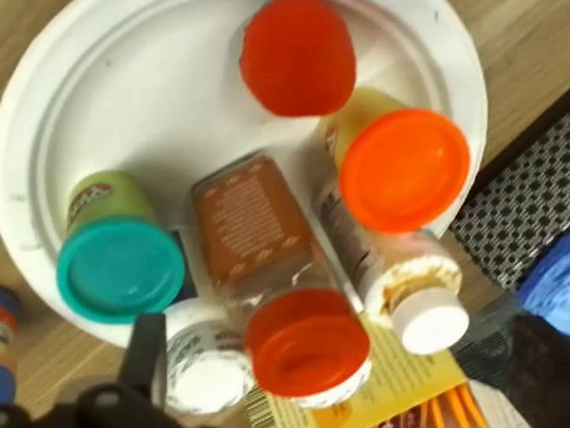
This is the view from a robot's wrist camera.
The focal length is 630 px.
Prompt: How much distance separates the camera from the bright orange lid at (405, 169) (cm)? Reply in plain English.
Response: Estimated at 24.3 centimetres.

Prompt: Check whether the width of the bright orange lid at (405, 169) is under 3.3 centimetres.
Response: No.

